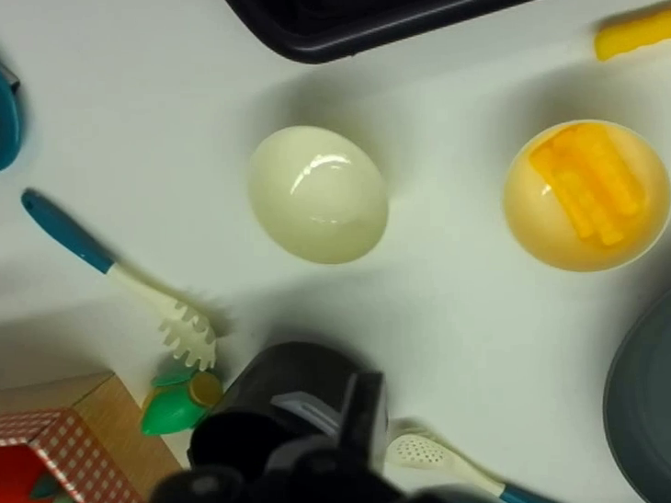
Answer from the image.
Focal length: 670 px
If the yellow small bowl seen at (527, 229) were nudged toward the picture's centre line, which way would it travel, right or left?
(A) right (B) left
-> B
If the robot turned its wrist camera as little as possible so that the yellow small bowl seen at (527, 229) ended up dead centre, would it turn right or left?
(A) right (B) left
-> A
